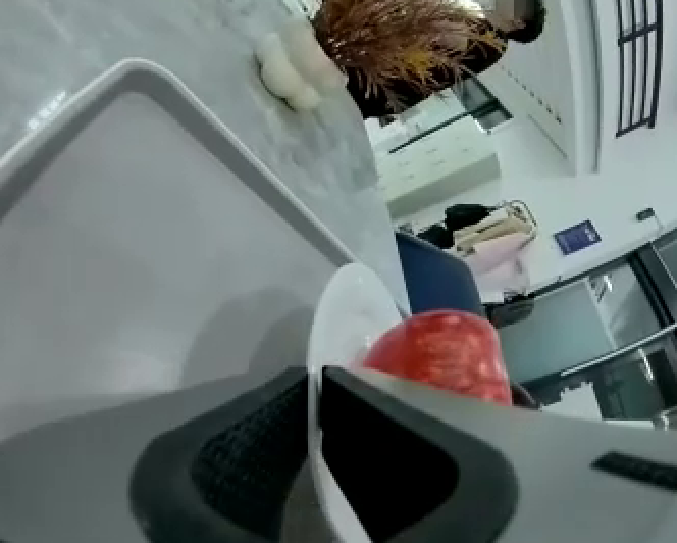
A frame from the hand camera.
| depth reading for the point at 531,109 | 11 feet |
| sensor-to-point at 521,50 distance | 9 feet |
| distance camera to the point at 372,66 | 1 foot |
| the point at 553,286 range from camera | 10 feet |
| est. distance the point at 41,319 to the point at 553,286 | 12 feet |
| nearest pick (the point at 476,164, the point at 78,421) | the point at 78,421 |
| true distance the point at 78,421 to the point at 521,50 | 14 feet |
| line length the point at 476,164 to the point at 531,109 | 4 feet |
